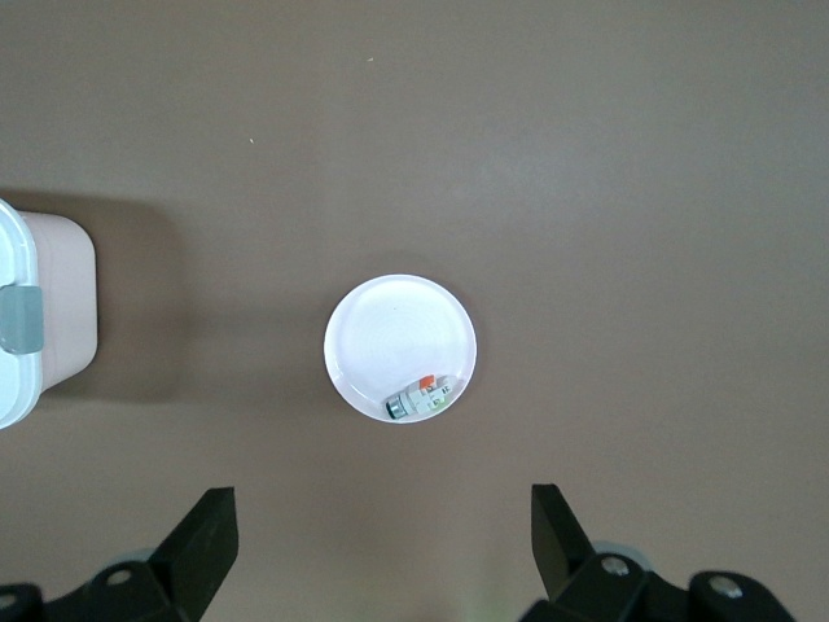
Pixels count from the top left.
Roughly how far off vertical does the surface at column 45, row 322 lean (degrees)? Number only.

20

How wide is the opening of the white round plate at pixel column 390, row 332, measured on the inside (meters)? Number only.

0.169

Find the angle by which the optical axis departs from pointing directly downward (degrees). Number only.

9

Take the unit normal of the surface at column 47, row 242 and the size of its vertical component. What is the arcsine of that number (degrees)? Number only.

12

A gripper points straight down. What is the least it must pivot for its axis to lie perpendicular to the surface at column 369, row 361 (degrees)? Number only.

3

